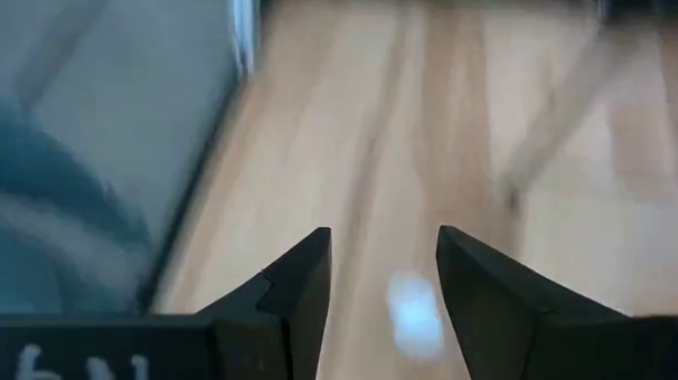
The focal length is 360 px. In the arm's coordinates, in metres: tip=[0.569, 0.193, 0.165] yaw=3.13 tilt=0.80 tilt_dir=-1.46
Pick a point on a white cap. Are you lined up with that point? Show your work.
White cap: pixel (413, 306)
Spot straight below the gripper: (394, 303)
Gap right in the image ~ 0.012 m
Gap up in the image ~ -0.003 m
Image right, in the arm's axes = (cos(yaw), sin(yaw)) = (cos(3.13), sin(3.13)) = (-1.000, 0.012)
Image up, in the arm's axes = (-sin(yaw), cos(yaw)) = (-0.012, -1.000)
Move = gap right * image right + gap up * image up = 0.012 * (-1.000, 0.012) + (-0.003) * (-0.012, -1.000) = (-0.012, 0.003) m
New position = tip + move = (0.569, 0.193) + (-0.012, 0.003) = (0.557, 0.196) m
Distance to move = sqrt((-0.012)**2 + 0.003**2) = 0.012 m
Lined up (within 0.02 m)? 0.012 < 0.02, so yes
